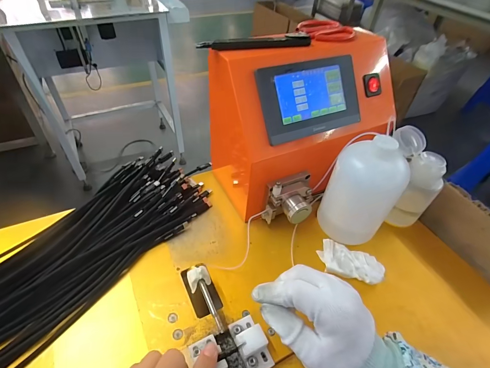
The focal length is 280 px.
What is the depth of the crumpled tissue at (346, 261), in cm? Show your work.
Endpoints: (316, 251), (384, 277)
Physical size ≈ 9.0 cm
Size in pixels = √((384 - 316)² + (277 - 251)²) = 73 px
Depth = focal length × physical size / size in pixels = 280 × 9.0 / 73 = 34.5 cm
